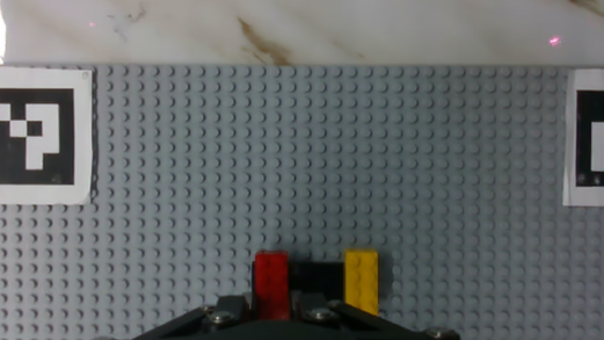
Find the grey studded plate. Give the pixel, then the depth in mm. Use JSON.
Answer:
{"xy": [253, 152], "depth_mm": 275}

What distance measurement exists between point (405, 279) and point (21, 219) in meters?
0.204

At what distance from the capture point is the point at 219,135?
10.80 inches

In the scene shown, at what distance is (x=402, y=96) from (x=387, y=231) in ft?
0.233

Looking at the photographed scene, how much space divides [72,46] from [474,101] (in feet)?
0.699

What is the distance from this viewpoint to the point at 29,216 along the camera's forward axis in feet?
0.892

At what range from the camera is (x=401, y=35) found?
276 millimetres

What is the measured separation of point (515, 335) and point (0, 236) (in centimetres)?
27.5

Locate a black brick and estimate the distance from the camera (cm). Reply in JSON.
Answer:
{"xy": [313, 273], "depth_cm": 27.3}

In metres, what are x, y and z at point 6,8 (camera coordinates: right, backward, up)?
(-0.155, -0.269, 0.085)

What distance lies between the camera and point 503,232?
281mm

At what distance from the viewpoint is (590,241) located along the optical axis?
0.925 ft

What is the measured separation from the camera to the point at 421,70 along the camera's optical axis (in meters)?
0.276

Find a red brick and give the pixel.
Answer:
(271,282)

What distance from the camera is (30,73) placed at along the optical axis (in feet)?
0.879

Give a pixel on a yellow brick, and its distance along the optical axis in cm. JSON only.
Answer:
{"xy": [362, 281], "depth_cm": 26.6}

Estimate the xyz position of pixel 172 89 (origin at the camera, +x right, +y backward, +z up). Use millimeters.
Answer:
(-68, -272, 42)

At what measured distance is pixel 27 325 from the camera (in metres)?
0.274
